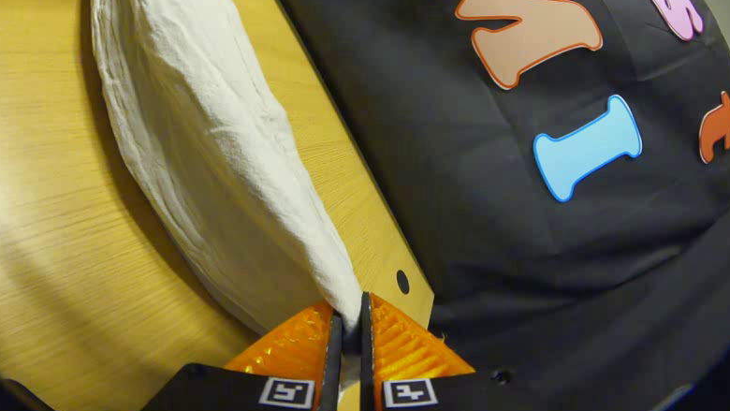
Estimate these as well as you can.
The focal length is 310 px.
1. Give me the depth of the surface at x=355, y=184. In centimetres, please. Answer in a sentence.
Measured from the camera, the surface at x=355, y=184 is 58.4 cm away.
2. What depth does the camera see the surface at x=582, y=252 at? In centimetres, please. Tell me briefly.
The surface at x=582, y=252 sits 60.8 cm from the camera.
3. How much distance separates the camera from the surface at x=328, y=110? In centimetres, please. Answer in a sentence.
Looking through the camera, the surface at x=328, y=110 is about 60.1 cm away.
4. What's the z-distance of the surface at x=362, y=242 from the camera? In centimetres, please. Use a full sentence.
The camera's distance to the surface at x=362, y=242 comes out to 52.1 cm.
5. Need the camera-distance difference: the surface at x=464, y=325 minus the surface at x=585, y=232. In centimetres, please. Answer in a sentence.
Along the viewing axis, the surface at x=464, y=325 lies beyond the surface at x=585, y=232 by 16.5 cm.
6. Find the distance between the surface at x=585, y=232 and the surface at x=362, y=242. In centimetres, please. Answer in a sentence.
The actual distance between the surface at x=585, y=232 and the surface at x=362, y=242 is close to 54.7 cm.
